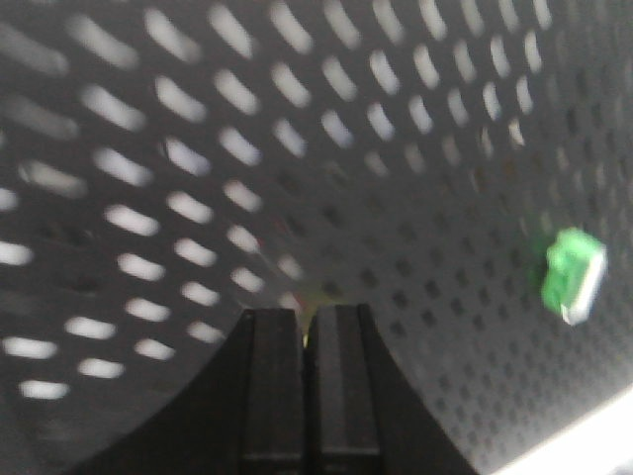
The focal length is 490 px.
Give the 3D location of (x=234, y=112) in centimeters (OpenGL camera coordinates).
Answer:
(-2.0, 2.9, -13.6)

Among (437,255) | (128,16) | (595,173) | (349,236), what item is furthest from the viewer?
(595,173)

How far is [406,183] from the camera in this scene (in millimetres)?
173

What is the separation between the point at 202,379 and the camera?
0.266 ft

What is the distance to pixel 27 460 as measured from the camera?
150 millimetres

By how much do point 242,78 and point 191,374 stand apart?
0.098m

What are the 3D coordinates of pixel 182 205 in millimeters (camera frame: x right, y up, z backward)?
(-35, 3, -140)

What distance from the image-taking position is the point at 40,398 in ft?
0.473

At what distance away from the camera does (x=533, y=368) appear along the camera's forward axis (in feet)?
0.904

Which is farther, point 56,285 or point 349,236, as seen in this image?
point 349,236

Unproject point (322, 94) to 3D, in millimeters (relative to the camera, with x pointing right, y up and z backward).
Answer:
(5, 37, -146)

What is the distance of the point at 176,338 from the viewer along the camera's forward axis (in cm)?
15.7

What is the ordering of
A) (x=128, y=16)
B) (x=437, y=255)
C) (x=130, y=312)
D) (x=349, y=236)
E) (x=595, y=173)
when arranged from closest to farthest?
(x=128, y=16)
(x=130, y=312)
(x=349, y=236)
(x=437, y=255)
(x=595, y=173)

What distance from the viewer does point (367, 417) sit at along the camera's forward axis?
0.075 m

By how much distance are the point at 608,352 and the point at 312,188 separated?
0.272m

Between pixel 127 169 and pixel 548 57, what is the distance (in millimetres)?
153

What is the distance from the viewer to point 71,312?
0.138 m

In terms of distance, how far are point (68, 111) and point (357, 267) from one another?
0.350 feet

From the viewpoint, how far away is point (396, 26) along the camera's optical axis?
14.7cm

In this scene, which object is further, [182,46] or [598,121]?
[598,121]

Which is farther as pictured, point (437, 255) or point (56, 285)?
point (437, 255)

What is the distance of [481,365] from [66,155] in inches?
8.37

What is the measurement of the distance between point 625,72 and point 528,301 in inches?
4.37
